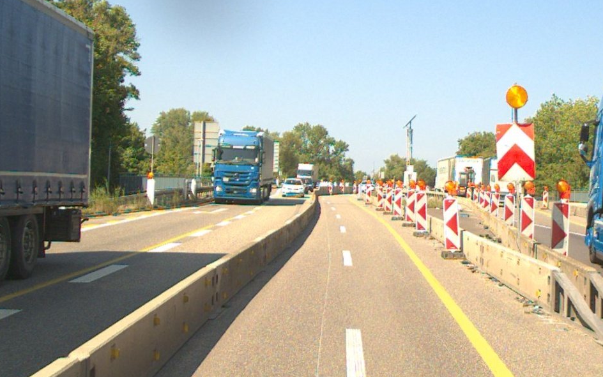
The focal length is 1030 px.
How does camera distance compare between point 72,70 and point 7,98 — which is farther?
point 72,70

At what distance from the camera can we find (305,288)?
14810mm

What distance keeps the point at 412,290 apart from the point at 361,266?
3896mm

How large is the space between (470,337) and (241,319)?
2.69 meters

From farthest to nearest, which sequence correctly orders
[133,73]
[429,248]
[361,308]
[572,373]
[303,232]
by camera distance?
[133,73] > [303,232] > [429,248] > [361,308] > [572,373]

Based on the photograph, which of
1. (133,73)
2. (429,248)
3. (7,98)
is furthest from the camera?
(133,73)

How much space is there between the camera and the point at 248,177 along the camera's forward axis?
190 ft

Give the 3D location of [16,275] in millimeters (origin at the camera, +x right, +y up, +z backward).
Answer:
(-3979, -1164, -14832)

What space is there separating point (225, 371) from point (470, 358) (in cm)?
217

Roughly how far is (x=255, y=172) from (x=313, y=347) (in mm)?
48319

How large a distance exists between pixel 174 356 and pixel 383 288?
21.3ft

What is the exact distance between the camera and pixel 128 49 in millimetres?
54132

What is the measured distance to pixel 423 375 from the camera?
323 inches

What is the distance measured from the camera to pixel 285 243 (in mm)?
22556

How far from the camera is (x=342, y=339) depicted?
10.2 metres

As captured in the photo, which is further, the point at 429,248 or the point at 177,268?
the point at 429,248

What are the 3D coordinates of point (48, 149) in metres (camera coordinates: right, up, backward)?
(-3.83, 0.56, -16.01)

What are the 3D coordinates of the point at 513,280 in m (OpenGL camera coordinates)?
(3.09, -1.29, -14.85)

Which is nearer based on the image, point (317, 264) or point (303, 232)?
point (317, 264)

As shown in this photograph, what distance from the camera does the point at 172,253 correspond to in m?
21.4

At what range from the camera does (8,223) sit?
14.6 meters

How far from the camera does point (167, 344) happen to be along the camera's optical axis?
28.0ft

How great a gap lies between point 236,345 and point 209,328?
1190 millimetres
